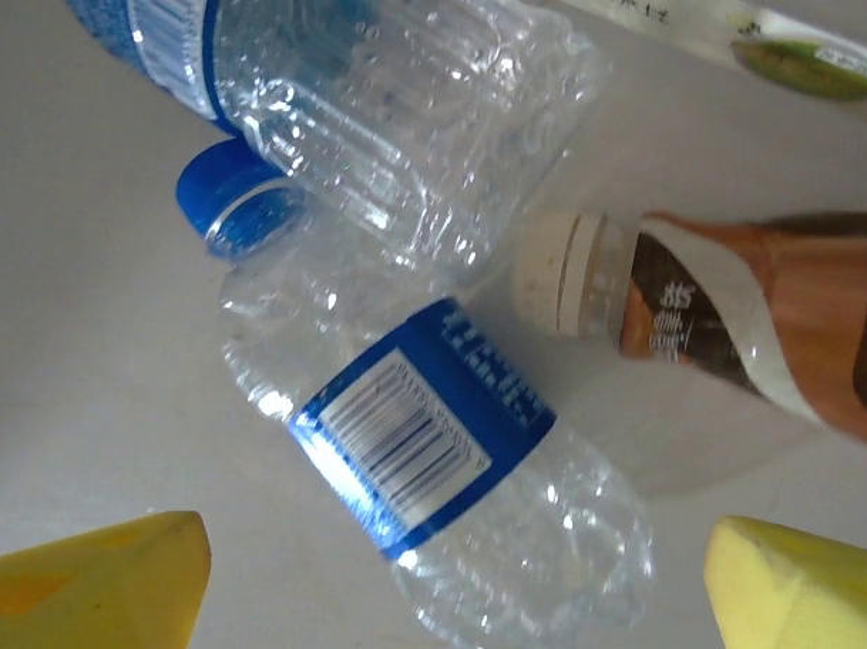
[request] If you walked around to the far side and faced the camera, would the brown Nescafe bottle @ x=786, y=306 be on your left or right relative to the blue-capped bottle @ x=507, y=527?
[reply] left
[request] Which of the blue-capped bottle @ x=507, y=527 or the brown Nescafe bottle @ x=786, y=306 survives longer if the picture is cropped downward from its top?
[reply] the blue-capped bottle
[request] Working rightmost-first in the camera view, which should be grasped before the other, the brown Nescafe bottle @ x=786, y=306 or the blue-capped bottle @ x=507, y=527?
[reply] the brown Nescafe bottle
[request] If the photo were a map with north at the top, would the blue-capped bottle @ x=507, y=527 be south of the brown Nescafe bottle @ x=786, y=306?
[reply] yes
